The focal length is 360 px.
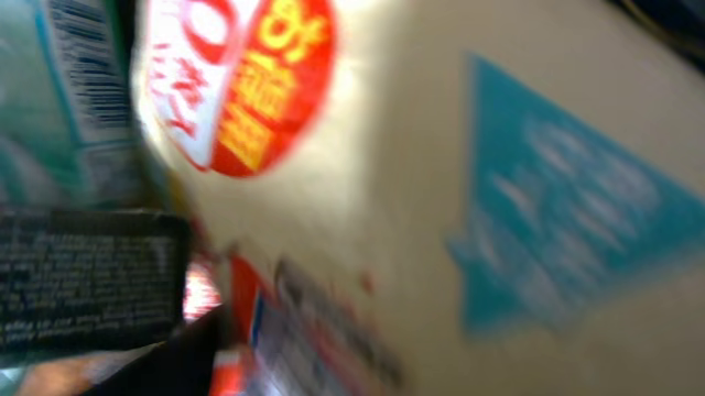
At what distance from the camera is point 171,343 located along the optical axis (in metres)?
0.075

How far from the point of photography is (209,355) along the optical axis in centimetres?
9.2
